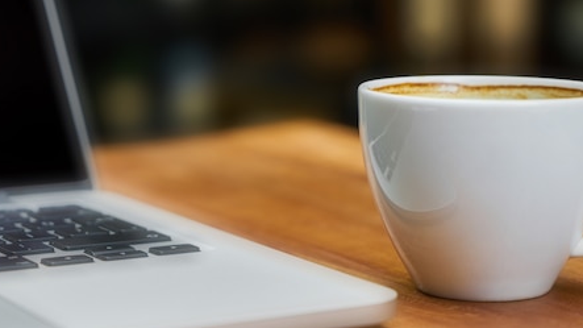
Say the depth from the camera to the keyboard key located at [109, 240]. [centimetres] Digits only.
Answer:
65.7
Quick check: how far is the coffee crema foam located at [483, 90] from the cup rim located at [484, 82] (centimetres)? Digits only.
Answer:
0.3
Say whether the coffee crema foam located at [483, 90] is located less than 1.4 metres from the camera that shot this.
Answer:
Yes
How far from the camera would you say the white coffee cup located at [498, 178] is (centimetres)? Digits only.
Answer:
60.5
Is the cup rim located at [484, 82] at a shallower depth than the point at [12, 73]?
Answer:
Yes
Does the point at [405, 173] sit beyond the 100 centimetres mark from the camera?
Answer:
No
